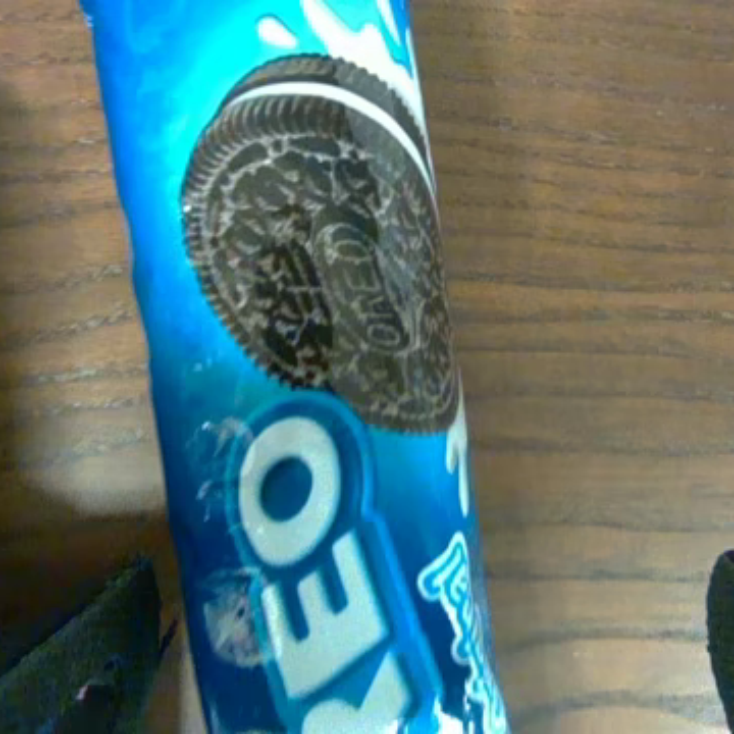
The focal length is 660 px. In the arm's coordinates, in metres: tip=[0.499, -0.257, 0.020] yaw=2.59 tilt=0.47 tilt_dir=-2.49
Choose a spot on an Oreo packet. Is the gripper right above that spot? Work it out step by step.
Oreo packet: at (264, 111)
Spot straight below the gripper: (422, 607)
Gap right in the picture ≈ -0.022 m
Gap up in the picture ≈ 0.063 m
Picture right, in the arm's axes = (cos(yaw), sin(yaw)) = (cos(2.59), sin(2.59)) = (-0.852, 0.524)
Picture up, in the arm's axes = (-sin(yaw), cos(yaw)) = (-0.524, -0.852)
Move = gap right * picture right + gap up * picture up = -0.022 * (-0.852, 0.524) + 0.063 * (-0.524, -0.852) = (-0.014, -0.065) m
New position = tip + move = (0.499, -0.257) + (-0.014, -0.065) = (0.485, -0.322) m
Distance to move = sqrt((-0.014)^2 + (-0.065)^2) = 0.066 m
Lined up (within 0.02 m)? 0.066 >= 0.02, so no
